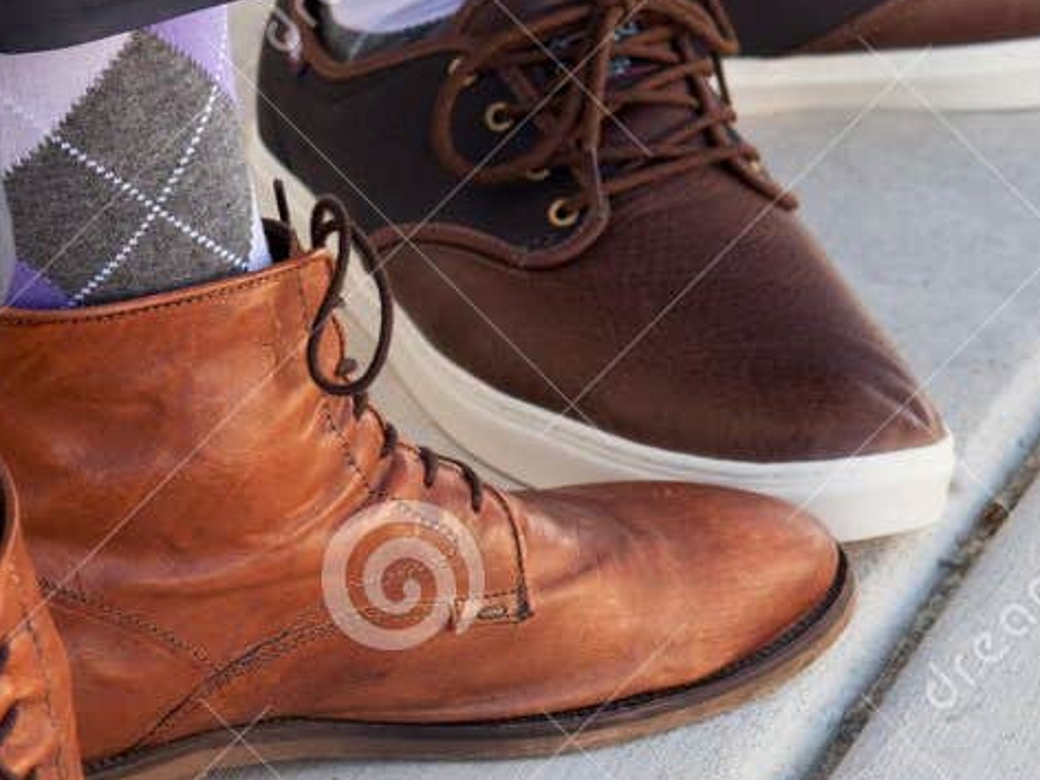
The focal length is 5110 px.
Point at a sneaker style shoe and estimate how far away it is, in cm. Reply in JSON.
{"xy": [602, 241], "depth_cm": 136.1}
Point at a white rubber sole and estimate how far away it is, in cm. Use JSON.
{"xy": [618, 457], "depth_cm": 135.5}
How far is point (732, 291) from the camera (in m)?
1.35
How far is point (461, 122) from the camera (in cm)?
137.2
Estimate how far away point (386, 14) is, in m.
1.39
